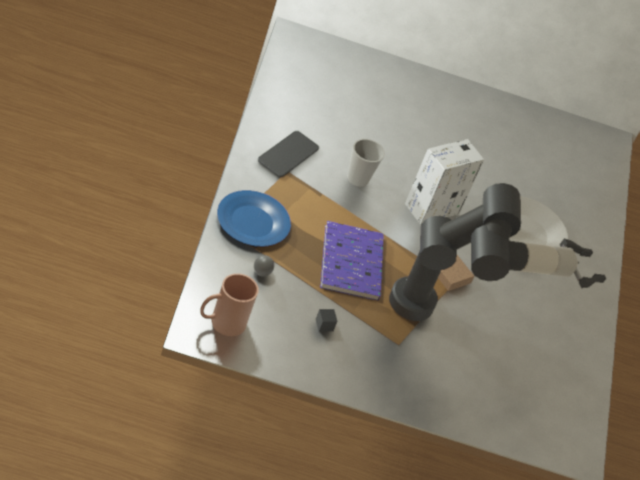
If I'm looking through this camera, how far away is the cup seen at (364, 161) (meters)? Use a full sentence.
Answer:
The image puts the cup seen at (364, 161) at a depth of 3.63 metres.
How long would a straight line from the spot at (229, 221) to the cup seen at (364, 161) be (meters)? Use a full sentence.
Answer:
The actual distance between the spot at (229, 221) and the cup seen at (364, 161) is close to 0.33 metres.
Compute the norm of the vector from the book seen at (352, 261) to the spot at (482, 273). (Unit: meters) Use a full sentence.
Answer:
Measured in 3D, the distance from the book seen at (352, 261) to the spot at (482, 273) is 0.37 metres.
